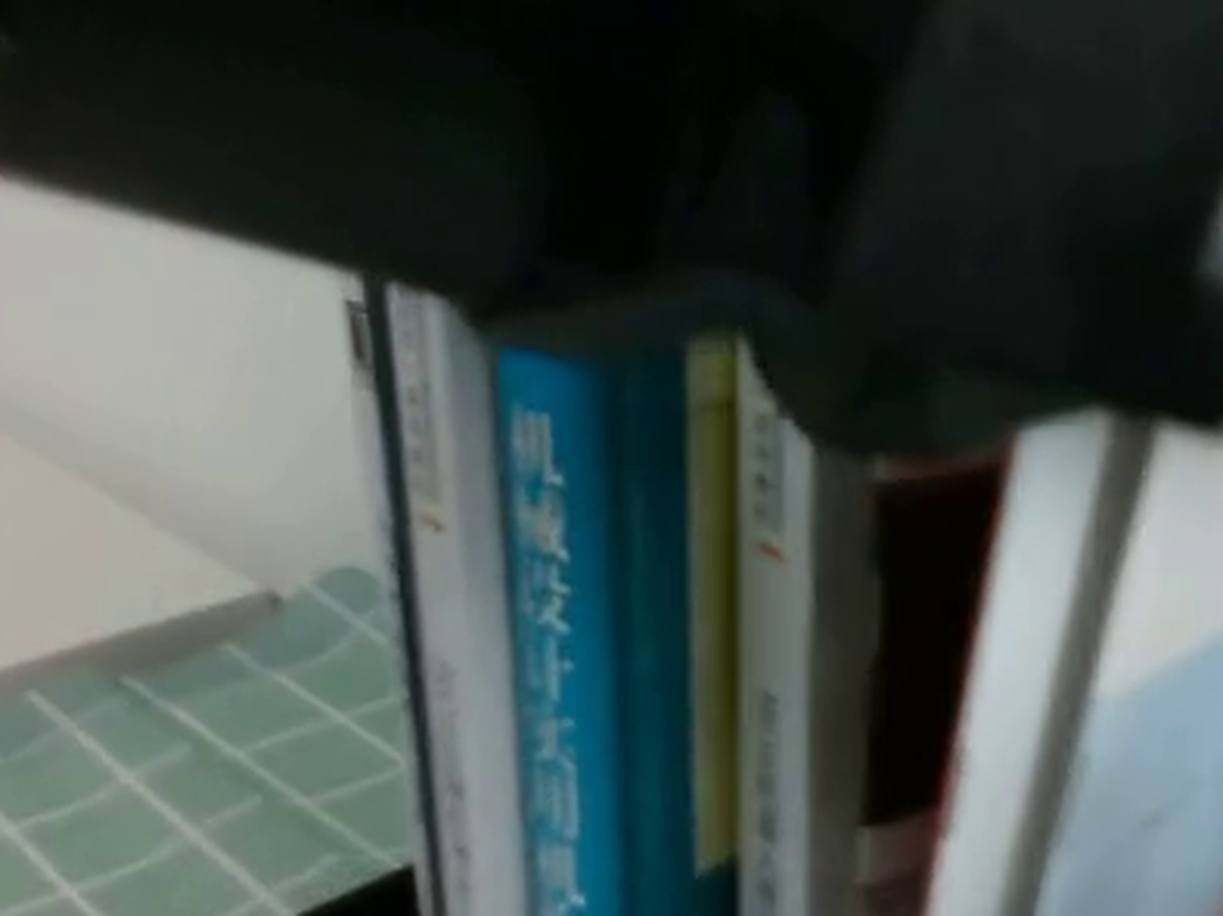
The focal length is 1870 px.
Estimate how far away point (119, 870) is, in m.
0.598
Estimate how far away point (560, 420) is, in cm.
25.3
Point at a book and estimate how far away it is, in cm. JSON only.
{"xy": [619, 442], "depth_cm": 25.6}
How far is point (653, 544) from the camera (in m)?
0.266
